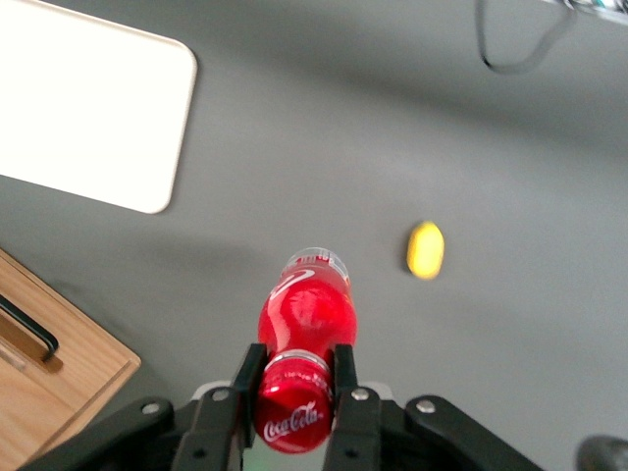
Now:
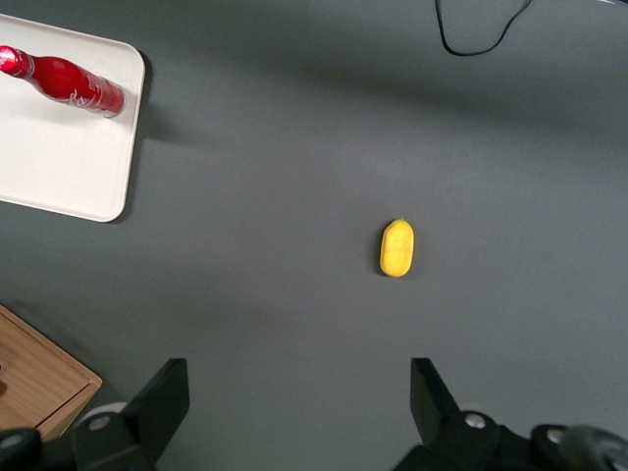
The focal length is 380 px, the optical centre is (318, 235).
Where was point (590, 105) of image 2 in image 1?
[615, 123]
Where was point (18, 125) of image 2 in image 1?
[69, 114]
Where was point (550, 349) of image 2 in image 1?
[557, 347]
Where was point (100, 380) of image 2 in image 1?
[138, 358]
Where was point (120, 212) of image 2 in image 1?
[164, 203]
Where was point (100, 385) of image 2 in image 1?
[139, 363]
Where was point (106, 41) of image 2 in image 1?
[158, 37]
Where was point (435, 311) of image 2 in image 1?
[454, 308]
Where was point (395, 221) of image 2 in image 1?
[425, 224]
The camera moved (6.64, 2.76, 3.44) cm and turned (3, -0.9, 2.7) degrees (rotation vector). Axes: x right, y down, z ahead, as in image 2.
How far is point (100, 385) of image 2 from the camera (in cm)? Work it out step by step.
In image 1: (139, 363)
Lens distortion: small
Without the rotation = (139, 363) rotated by (-3, 0.9, -2.7) degrees = (150, 393)
Disparity in x = 150 − 100 = 50 px
Pixels from centre = 150 − 318 = -168 px
Depth = (focal length × move right − pixels from centre × move ahead) ÷ disparity = (380 × 6.64 − (-168) × 3.44) ÷ 50 = (2523.2 − (-577.92)) ÷ 50 = 3101.12 ÷ 50 = 62.0 cm
